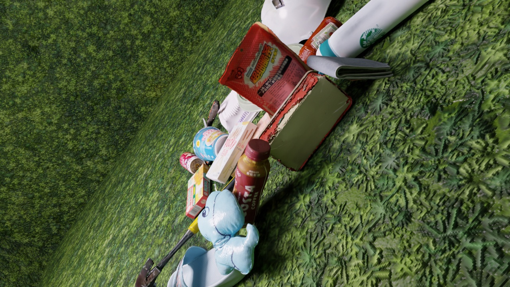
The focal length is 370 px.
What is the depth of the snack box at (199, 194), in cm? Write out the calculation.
Opposite edges: (200, 165), (196, 216)
Actual span ≈ 13.8 cm
Span in pixels = √((200 - 196)² + (216 - 165)²) = 51 px
Distance = focal length · actual span / span in pixels = 370 · 13.8 / 51 = 100.1 cm
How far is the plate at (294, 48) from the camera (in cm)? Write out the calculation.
Opposite edges: (239, 107), (302, 46)
Actual span ≈ 22.1 cm
Span in pixels = √((302 - 239)² + (107 - 46)²) = 88 px
Distance = focal length · actual span / span in pixels = 370 · 22.1 / 88 = 92.9 cm
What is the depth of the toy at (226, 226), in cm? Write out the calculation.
Opposite edges: (211, 192), (249, 272)
Actual span ≈ 14.9 cm
Span in pixels = √((249 - 211)² + (272 - 192)²) = 89 px
Distance = focal length · actual span / span in pixels = 370 · 14.9 / 89 = 61.9 cm
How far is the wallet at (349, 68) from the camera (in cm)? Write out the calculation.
Opposite edges: (307, 66), (391, 71)
Actual span ≈ 14.4 cm
Span in pixels = √((391 - 307)² + (71 - 66)²) = 84 px
Distance = focal length · actual span / span in pixels = 370 · 14.4 / 84 = 63.4 cm
